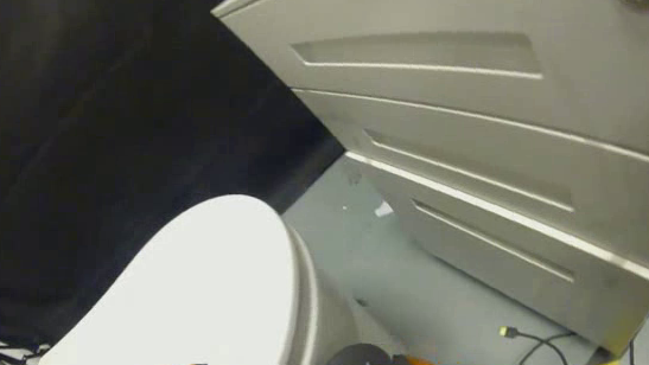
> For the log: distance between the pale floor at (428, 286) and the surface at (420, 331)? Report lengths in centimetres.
That's roughly 7.5 centimetres.
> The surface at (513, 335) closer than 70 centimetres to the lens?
Yes
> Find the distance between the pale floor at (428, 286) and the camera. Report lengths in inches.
Its depth is about 19.8 inches.
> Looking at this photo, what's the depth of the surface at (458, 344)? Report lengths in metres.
Roughly 0.421 metres from the viewpoint.
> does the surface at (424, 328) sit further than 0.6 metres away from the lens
No
